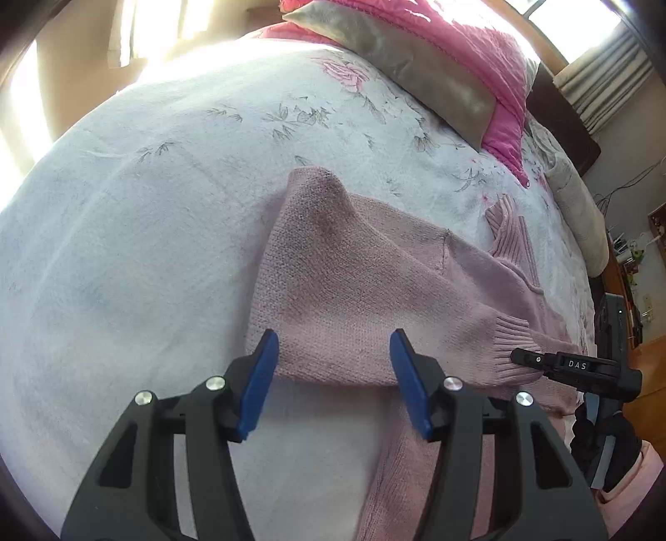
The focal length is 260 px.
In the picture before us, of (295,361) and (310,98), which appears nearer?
(295,361)

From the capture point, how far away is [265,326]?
0.452ft

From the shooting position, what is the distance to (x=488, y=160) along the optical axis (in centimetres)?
42.5

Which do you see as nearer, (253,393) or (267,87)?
(253,393)

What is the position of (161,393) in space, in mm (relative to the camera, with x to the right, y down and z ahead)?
(-96, 67, 107)

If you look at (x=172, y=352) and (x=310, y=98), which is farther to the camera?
(x=310, y=98)

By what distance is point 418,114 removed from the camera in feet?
1.24

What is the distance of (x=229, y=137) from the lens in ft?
0.57

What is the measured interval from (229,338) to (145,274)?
6.4 cm

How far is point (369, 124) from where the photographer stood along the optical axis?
295 mm

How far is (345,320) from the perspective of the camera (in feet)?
0.56

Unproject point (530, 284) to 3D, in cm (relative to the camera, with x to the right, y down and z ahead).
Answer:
(32.3, 1.9, 32.9)

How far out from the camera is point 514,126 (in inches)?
17.82

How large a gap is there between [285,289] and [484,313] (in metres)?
0.23

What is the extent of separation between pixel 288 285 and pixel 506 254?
334 mm

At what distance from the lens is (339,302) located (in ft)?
0.56

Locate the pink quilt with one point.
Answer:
(458,50)

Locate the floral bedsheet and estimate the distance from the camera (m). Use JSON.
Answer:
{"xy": [146, 208], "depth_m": 0.130}

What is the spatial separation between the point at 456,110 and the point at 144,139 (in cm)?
53.7
